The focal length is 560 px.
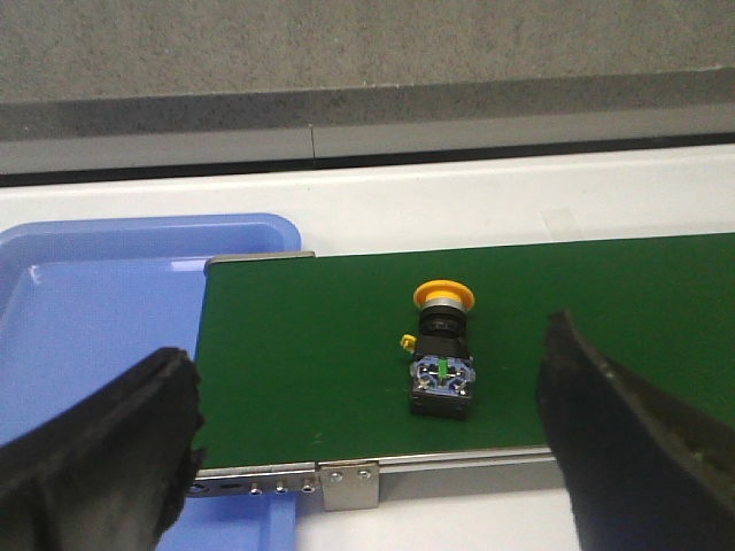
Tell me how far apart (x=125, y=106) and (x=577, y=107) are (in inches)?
16.05

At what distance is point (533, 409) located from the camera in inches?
13.01

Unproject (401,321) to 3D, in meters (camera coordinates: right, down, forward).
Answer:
(0.022, 0.048, 0.371)

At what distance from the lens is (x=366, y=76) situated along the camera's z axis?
0.511m

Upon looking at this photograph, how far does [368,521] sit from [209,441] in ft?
0.375

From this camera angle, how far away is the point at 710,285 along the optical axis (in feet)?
1.283

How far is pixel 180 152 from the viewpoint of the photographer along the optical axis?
1.766ft

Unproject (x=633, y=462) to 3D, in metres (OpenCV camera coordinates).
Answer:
(0.037, 0.029, 0.079)

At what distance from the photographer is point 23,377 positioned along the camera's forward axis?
0.415 m

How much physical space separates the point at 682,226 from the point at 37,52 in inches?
24.35

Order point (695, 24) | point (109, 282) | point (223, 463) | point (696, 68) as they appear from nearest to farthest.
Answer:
point (223, 463), point (109, 282), point (696, 68), point (695, 24)

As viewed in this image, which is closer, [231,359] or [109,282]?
[231,359]

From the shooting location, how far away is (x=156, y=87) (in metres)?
0.496

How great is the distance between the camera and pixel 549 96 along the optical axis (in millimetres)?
518

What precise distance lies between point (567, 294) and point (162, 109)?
1.215ft

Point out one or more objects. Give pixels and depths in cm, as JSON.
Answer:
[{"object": "blue bin", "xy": [92, 311], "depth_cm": 45.1}, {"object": "metal bracket", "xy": [349, 483], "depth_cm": 32.4}]

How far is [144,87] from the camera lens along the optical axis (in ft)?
1.626

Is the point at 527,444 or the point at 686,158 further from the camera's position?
the point at 686,158
